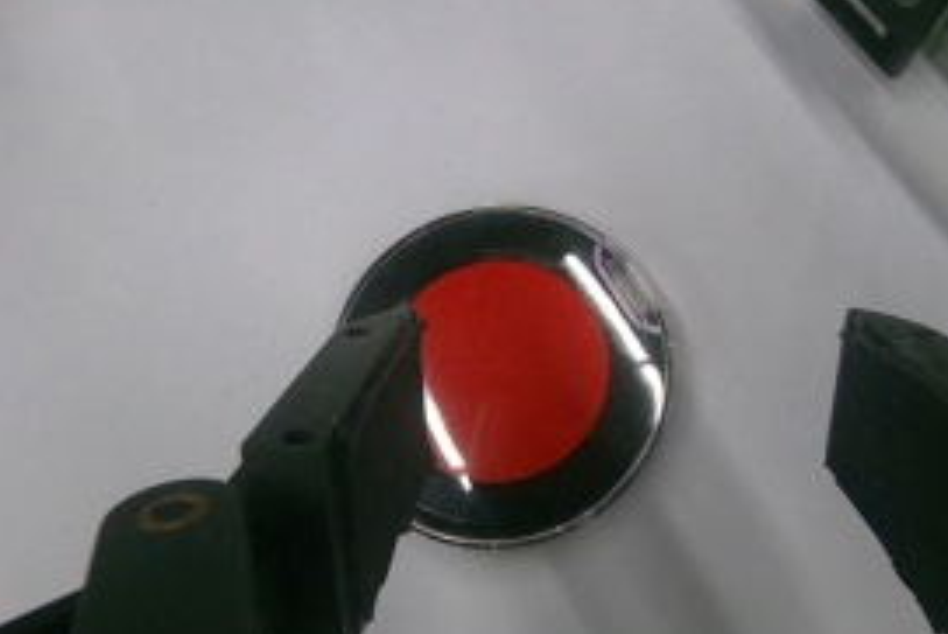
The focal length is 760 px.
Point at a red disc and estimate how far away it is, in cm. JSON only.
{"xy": [515, 359], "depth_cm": 13.3}
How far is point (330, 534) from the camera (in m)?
0.072
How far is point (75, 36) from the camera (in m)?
0.170
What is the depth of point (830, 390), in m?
0.135
